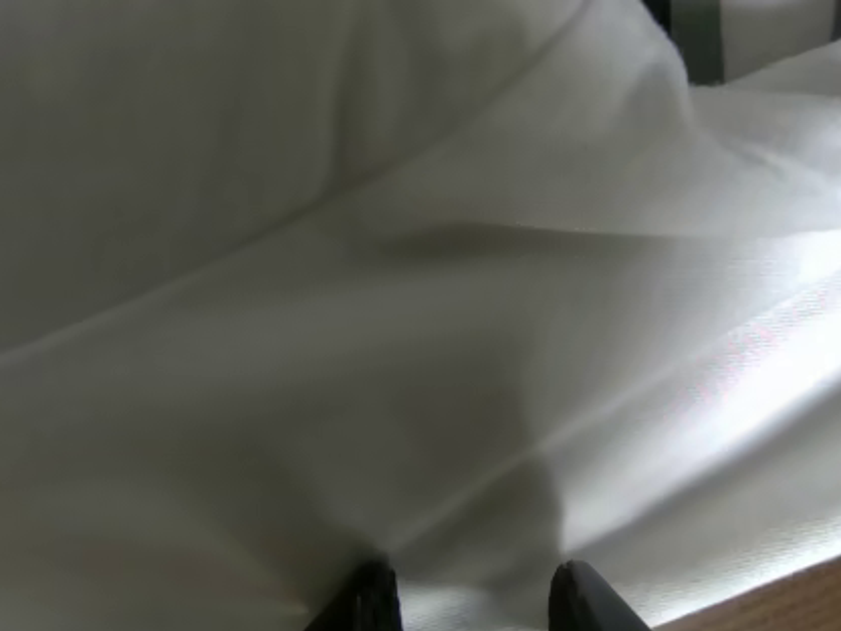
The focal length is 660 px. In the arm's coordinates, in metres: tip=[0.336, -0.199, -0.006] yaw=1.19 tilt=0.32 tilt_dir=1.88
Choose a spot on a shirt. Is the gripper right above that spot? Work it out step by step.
Shirt: at (432, 303)
Where the gripper would land: (467, 592)
Offset right in the picture ≈ -0.004 m
Offset up in the picture ≈ 0.043 m
Picture right, in the arm's axes = (cos(yaw), sin(yaw)) = (cos(1.19), sin(1.19)) = (0.372, 0.928)
Picture up, in the arm's axes = (-sin(yaw), cos(yaw)) = (-0.928, 0.372)
Move = offset right × picture right + offset up × picture up = -0.004 × (0.372, 0.928) + 0.043 × (-0.928, 0.372) = (-0.041, 0.012) m
Target = tip + move = (0.336, -0.199) + (-0.041, 0.012) = (0.295, -0.187) m
Length of the move = √((-0.041)² + 0.012²) = 0.043 m
Lined up (within 0.02 m)? 0.043 ≥ 0.02, so no
